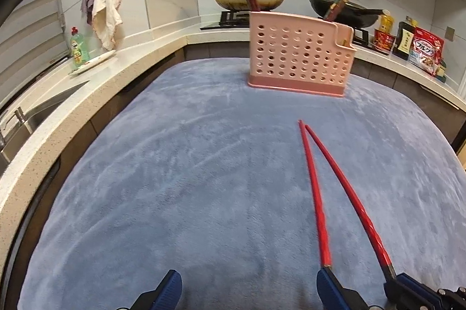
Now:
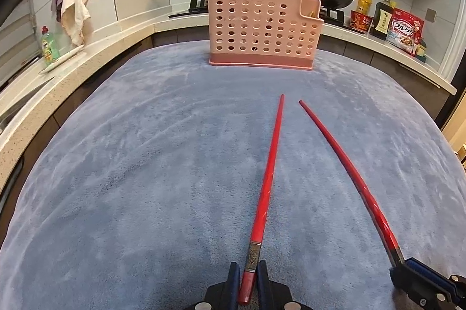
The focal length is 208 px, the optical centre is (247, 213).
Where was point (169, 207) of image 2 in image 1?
[227, 227]
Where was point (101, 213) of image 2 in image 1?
[158, 226]
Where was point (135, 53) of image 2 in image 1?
[170, 65]
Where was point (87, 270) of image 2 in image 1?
[144, 279]
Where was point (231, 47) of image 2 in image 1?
[270, 71]
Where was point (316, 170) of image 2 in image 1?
[350, 200]
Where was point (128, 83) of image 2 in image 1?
[170, 98]
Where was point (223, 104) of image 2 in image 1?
[268, 131]
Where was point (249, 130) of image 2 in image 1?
[294, 160]
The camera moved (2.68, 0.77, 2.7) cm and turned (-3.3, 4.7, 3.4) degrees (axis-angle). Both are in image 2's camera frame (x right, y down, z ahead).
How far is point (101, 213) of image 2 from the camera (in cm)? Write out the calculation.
In image 1: (158, 226)
Lens distortion: too large to triangulate
Depth by eye ≈ 14.0 cm
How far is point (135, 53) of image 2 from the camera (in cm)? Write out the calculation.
In image 1: (170, 65)
Lens distortion: too large to triangulate
Depth by eye ≈ 40.6 cm
